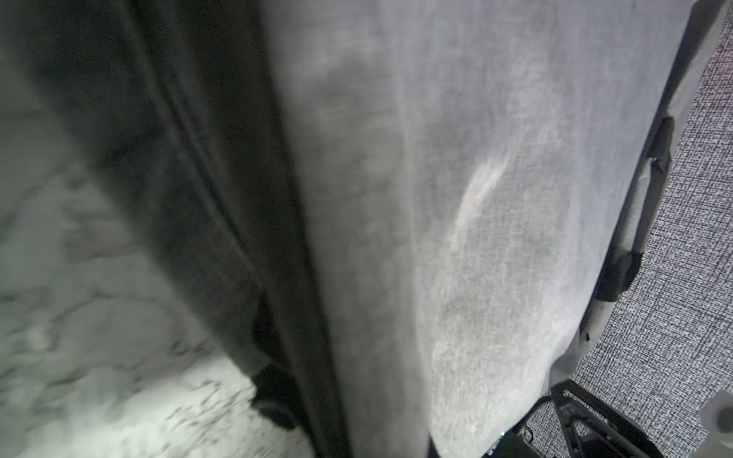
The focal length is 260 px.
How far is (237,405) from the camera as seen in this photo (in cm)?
9.7

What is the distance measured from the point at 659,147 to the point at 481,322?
10.60 inches

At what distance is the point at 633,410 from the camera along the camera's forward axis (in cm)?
48.7

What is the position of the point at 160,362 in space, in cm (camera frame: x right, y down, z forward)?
(-6.3, 3.6, 7.6)

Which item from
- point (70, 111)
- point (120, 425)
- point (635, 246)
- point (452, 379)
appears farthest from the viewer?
point (635, 246)

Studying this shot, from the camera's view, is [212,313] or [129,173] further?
[212,313]

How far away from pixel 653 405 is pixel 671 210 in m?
0.334

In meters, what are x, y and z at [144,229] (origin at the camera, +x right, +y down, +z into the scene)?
(-0.057, -0.001, 0.064)

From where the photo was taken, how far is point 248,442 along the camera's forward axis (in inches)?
4.17

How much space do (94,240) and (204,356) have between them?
0.045 meters

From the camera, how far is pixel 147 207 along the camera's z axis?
2.46 inches

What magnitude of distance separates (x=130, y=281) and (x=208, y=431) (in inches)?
2.46

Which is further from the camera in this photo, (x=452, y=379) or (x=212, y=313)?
(x=452, y=379)

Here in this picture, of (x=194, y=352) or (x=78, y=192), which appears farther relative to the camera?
(x=194, y=352)

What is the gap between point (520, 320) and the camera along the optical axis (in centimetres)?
12.6

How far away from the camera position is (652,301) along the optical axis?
46.5 cm

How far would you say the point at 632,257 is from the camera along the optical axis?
0.872 feet

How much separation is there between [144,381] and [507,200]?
129 mm

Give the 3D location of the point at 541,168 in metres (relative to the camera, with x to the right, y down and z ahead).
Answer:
(0.064, -0.022, 0.097)

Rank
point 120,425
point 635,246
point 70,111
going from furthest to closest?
point 635,246, point 120,425, point 70,111

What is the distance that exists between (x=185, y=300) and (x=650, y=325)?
70.1 centimetres

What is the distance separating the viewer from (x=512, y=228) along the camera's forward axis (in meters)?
0.101

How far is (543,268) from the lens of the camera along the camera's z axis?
12.1cm
